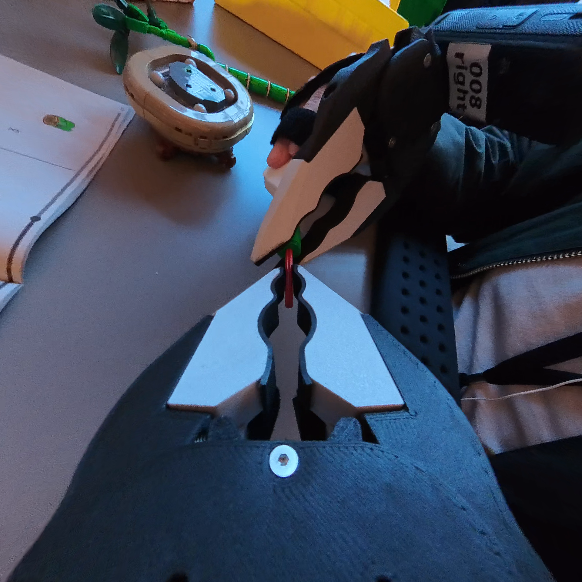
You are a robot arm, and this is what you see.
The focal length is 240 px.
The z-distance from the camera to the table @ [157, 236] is 0.198 metres.
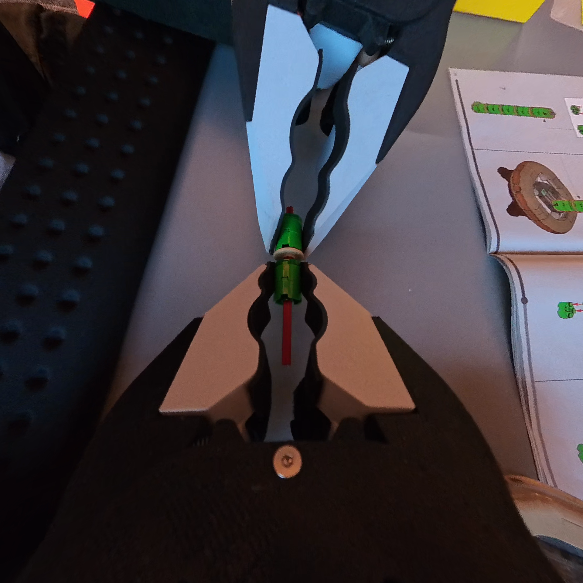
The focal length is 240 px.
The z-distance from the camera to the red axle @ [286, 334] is 0.128 metres.
